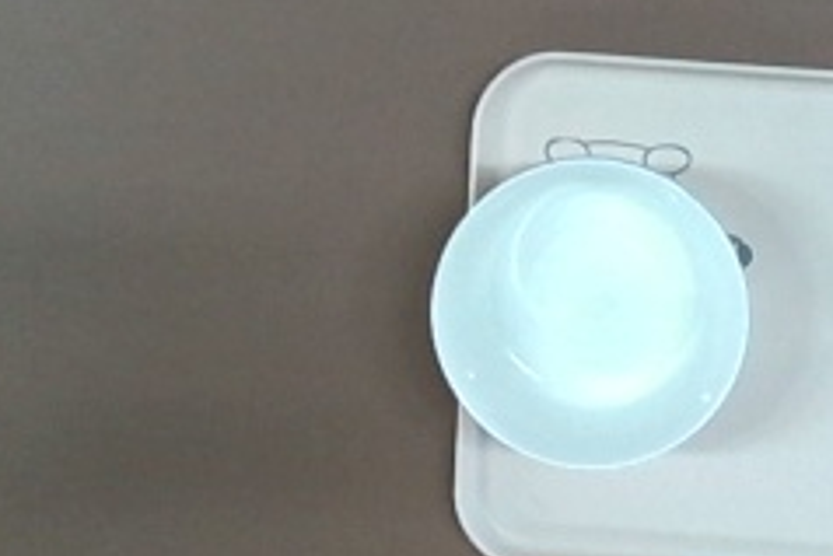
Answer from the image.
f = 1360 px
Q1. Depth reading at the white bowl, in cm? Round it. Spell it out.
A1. fifty-five centimetres

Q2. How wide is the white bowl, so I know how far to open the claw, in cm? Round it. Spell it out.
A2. twelve centimetres

